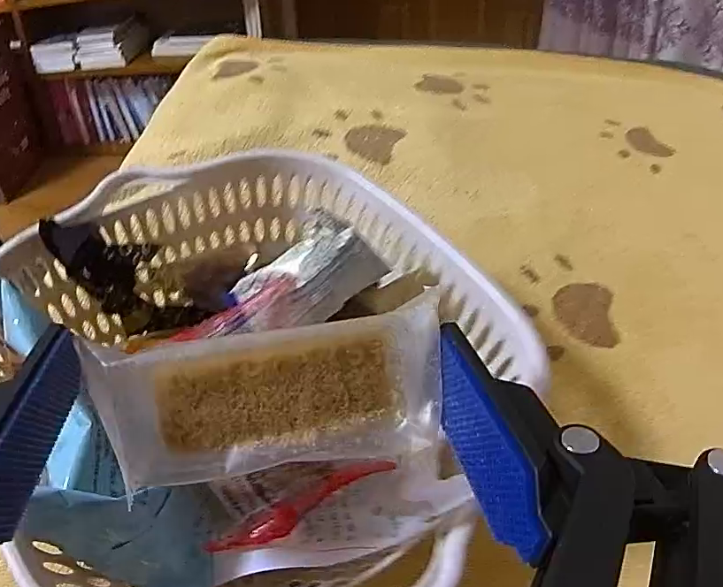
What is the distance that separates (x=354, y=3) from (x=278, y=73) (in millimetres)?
1330

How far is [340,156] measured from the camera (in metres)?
0.33

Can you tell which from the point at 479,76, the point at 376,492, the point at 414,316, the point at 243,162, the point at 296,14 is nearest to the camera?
the point at 414,316

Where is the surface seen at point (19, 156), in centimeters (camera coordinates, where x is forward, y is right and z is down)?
(146.6, -109.3, -41.7)

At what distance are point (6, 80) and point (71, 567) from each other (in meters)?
1.73

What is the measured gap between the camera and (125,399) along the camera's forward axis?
0.344 feet

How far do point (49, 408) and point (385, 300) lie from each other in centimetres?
11.4

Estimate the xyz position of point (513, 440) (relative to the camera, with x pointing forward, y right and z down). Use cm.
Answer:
(8.3, 2.5, 2.4)

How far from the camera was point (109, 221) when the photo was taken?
7.56 inches

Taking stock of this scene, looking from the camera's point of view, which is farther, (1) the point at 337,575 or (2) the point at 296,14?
(2) the point at 296,14

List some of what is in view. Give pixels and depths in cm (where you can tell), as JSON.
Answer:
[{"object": "packets", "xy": [308, 270], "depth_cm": 16.3}, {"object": "bar", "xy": [277, 394], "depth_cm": 11.1}, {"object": "basket", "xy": [485, 332]}]

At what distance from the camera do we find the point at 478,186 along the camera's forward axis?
0.33 m

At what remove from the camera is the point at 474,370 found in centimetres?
10.1

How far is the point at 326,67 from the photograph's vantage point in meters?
0.41

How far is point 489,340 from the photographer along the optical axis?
0.593ft

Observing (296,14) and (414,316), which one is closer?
(414,316)

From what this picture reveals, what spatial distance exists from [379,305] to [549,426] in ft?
0.32

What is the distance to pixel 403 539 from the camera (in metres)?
0.12
